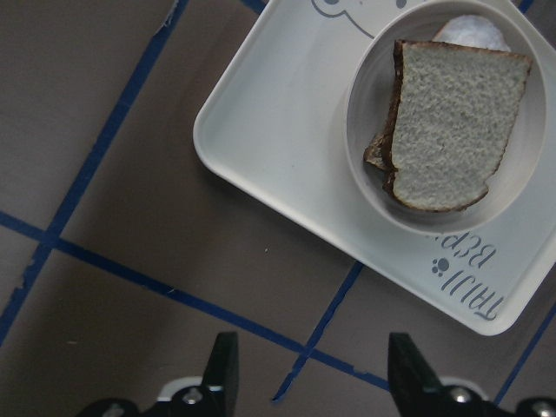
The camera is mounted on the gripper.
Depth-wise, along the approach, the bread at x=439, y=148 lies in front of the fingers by 0.162 m.
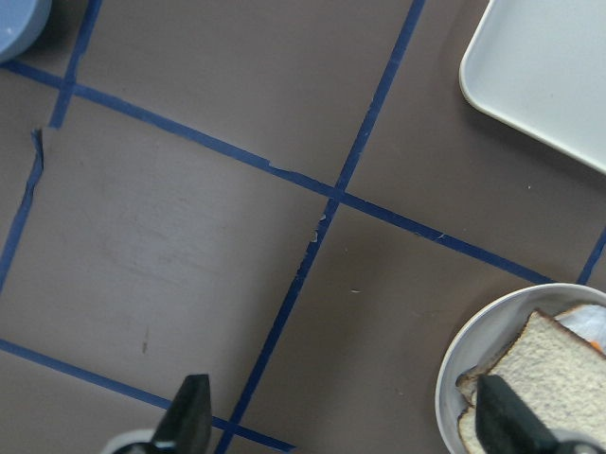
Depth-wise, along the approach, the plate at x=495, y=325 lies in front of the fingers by 0.234 m.
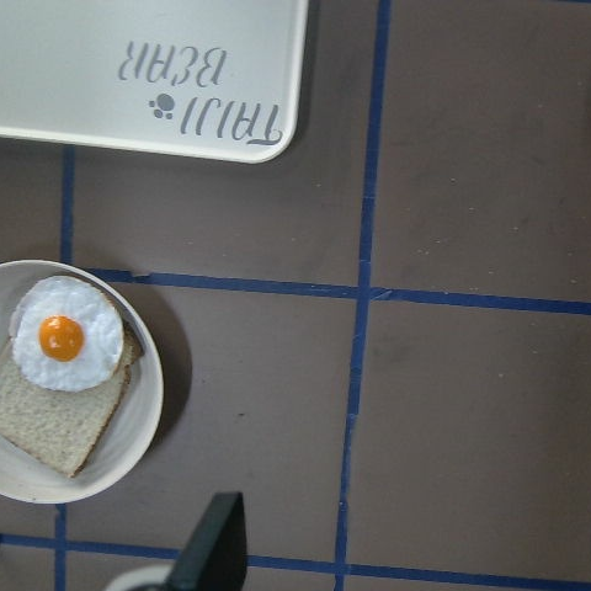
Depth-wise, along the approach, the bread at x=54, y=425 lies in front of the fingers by 0.300 m.
